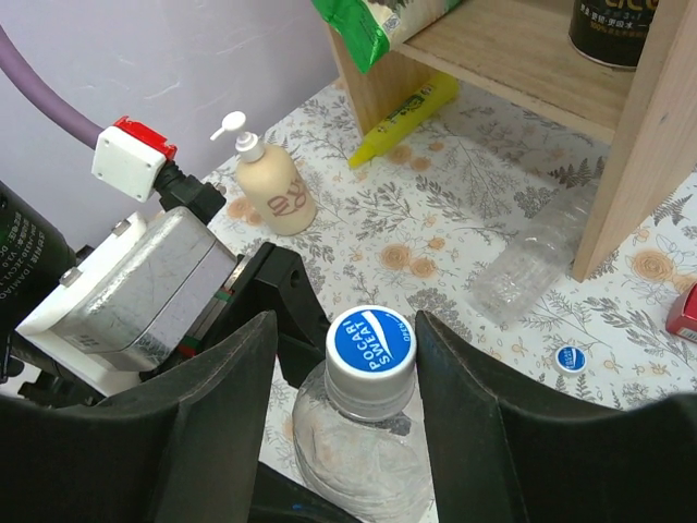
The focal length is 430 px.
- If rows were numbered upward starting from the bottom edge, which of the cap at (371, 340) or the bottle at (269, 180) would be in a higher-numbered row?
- the bottle
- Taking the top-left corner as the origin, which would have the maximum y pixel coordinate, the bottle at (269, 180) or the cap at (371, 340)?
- the cap
